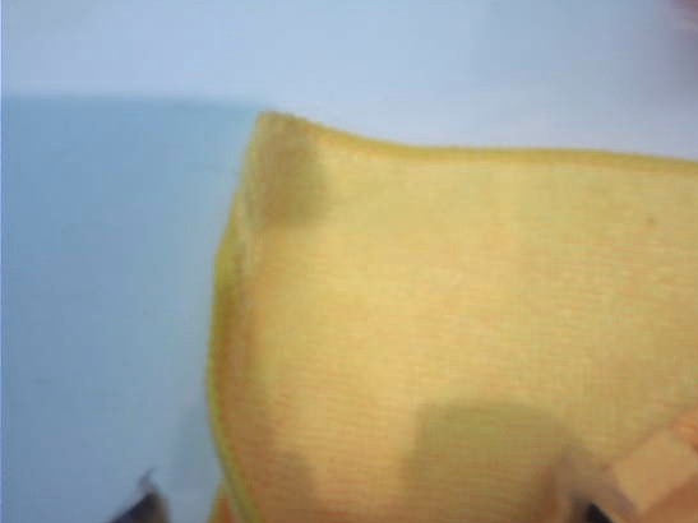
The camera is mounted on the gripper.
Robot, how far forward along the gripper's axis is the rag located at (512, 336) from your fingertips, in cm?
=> 4.4 centimeters
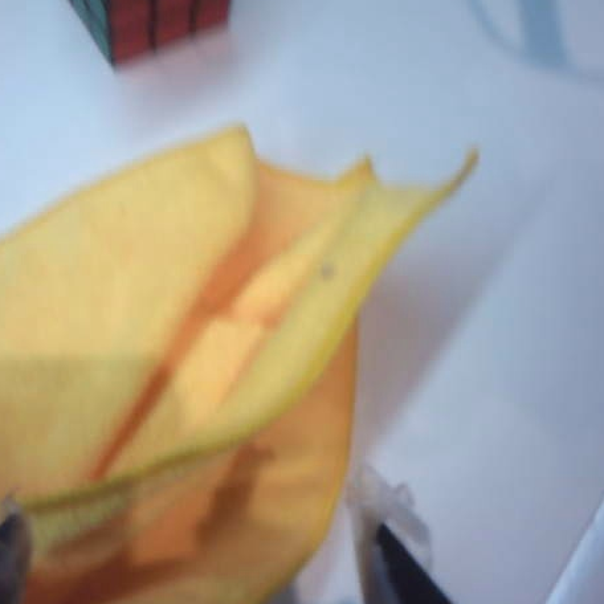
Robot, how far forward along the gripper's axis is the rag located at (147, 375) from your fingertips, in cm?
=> 8.3 centimeters
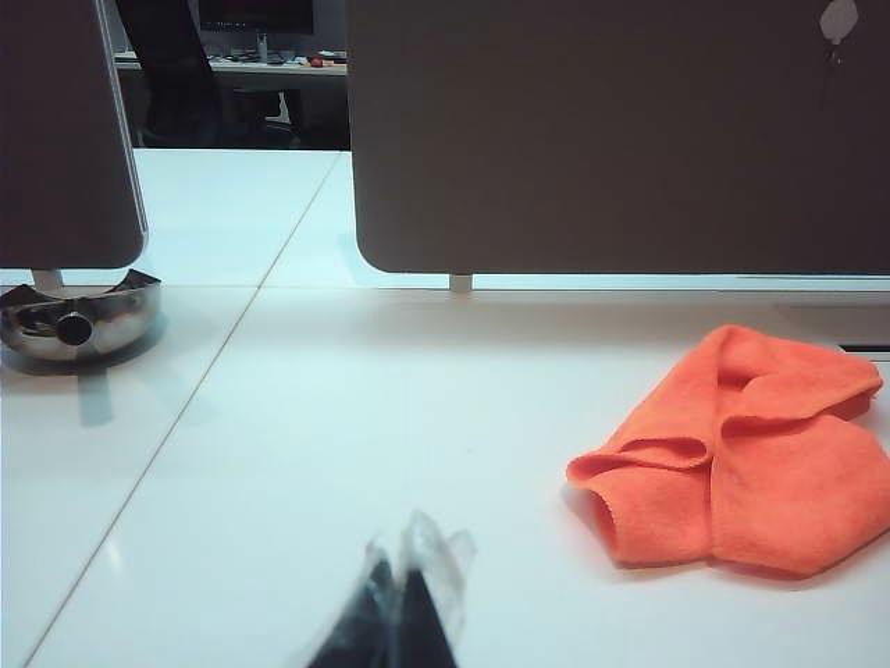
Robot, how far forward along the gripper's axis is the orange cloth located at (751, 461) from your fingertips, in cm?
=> 22.7 centimeters
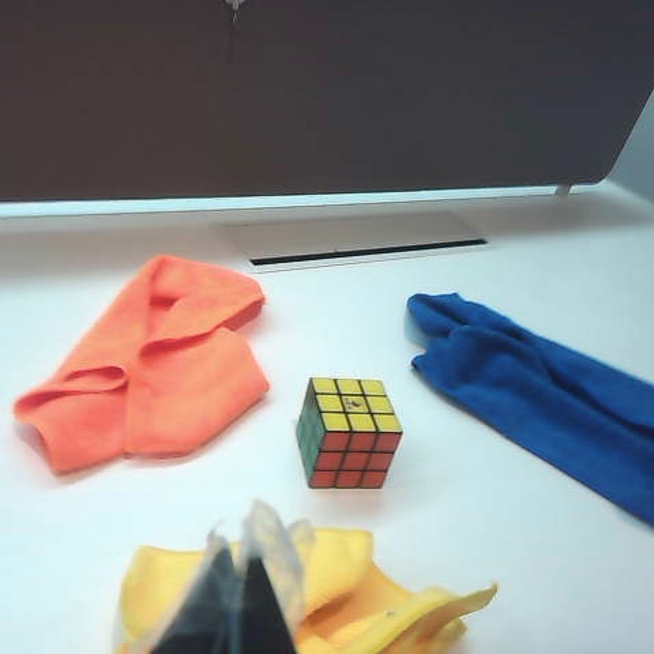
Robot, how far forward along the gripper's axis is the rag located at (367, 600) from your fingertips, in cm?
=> 18.4 centimeters
